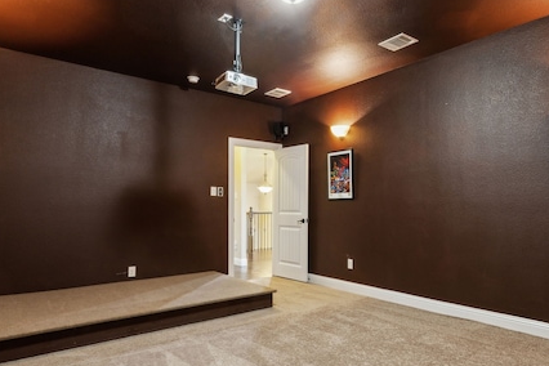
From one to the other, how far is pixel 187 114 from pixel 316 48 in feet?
7.60

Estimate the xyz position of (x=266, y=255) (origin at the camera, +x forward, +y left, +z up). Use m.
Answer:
(8.57, 0.16, -1.70)

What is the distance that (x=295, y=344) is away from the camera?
305 cm

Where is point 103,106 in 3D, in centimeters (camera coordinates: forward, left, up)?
(483, 205, 92)

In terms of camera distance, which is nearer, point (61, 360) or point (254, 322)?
point (61, 360)

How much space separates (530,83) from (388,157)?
172 cm

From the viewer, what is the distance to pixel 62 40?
13.0 ft

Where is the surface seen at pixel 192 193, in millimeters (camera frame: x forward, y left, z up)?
(5415, 1132, -167)

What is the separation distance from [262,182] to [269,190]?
306 mm

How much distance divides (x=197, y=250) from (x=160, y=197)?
2.97ft

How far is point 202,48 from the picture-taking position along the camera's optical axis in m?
3.95

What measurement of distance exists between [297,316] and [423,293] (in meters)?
1.47

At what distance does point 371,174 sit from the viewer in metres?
4.75

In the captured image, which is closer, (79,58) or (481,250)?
(481,250)

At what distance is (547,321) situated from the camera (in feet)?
9.68

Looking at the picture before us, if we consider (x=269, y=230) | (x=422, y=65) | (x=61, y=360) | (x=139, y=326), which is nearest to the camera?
(x=61, y=360)

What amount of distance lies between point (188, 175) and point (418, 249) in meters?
3.25

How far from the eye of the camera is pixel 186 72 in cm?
476

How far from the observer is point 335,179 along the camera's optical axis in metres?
5.24

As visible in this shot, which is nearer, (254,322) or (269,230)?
(254,322)

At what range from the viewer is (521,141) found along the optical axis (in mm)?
3223

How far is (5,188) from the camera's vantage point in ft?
13.9

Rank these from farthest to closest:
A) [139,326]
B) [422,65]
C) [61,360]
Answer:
[422,65], [139,326], [61,360]
